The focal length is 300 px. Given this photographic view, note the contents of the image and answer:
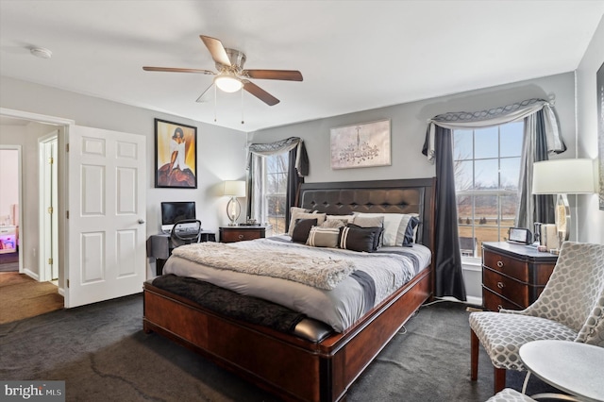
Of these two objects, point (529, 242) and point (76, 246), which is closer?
point (529, 242)

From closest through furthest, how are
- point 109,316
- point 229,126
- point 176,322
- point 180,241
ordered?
point 176,322 < point 109,316 < point 180,241 < point 229,126

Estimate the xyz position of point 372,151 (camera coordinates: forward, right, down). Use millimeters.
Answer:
(4207, 993, -699)

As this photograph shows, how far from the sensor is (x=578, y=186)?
7.63 ft

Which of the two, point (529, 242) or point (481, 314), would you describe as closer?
point (481, 314)

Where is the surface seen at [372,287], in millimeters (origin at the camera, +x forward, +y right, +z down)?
(2096, 494, 607)

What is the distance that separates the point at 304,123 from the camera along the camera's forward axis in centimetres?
494

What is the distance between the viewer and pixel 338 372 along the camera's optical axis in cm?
167

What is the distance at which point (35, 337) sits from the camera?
2717mm

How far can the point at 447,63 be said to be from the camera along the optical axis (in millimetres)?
2855

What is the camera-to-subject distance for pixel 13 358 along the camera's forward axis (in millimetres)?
2352

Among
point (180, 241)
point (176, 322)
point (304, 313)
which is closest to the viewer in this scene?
point (304, 313)

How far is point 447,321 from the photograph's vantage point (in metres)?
3.04

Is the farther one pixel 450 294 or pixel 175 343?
pixel 450 294

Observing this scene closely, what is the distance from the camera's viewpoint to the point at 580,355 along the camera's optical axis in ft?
4.14

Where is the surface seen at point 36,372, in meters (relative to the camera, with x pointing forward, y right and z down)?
(2.16, -1.92, 1.24)

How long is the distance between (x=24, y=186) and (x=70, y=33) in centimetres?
394

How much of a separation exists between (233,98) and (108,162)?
1.76m

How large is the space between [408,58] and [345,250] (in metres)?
1.93

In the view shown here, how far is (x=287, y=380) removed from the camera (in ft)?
5.63

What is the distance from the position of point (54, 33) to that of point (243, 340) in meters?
2.73

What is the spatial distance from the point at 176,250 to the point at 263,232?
1.95 metres

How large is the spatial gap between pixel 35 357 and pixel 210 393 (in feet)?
5.24
